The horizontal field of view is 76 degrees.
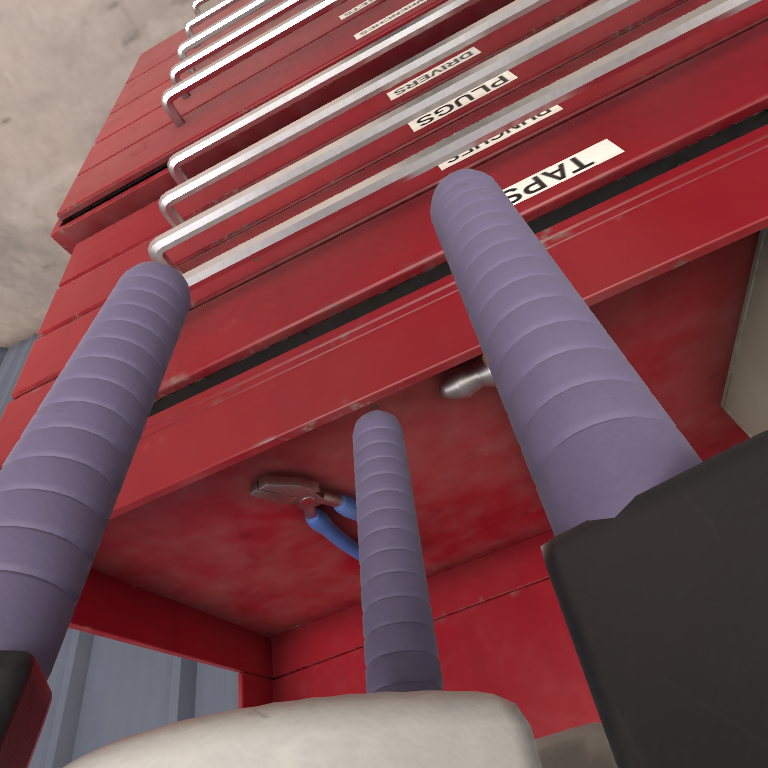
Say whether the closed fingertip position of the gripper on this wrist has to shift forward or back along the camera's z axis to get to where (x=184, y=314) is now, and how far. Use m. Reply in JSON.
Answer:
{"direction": "back", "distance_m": 0.021}

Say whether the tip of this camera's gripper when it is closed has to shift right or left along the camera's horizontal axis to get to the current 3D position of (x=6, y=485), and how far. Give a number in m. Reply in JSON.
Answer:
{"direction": "left", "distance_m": 0.039}

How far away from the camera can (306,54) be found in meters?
0.620

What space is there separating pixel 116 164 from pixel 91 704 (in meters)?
0.855

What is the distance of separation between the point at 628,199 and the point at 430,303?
137mm

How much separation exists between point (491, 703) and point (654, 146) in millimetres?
353

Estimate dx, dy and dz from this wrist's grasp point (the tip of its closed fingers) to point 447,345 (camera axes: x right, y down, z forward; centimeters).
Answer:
(5.1, -0.2, 14.7)

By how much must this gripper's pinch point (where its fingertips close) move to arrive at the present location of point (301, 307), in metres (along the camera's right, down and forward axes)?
(-0.044, -0.033, 0.206)

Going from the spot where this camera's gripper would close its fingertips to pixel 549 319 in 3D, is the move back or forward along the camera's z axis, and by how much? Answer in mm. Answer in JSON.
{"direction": "back", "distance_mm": 74}

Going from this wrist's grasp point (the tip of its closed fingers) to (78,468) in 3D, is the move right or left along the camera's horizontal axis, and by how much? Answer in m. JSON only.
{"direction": "left", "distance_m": 0.032}

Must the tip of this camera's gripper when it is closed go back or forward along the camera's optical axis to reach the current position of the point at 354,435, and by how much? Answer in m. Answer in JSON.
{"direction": "forward", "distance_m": 0.019}

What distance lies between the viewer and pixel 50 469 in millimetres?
71

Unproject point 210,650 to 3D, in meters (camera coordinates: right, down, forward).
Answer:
(-0.196, 0.301, 0.550)

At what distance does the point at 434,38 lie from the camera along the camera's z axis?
0.555 m

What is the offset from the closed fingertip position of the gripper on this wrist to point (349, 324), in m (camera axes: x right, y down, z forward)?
(-0.009, -0.020, 0.194)

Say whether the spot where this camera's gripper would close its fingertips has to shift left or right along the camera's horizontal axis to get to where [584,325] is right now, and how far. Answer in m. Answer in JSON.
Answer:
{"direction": "right", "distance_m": 0.040}

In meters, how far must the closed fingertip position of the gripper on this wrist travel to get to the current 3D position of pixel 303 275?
0.243

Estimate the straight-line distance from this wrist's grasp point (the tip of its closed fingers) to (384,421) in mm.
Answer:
40

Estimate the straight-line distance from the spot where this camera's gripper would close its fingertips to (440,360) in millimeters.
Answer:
150

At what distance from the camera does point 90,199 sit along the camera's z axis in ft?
2.019
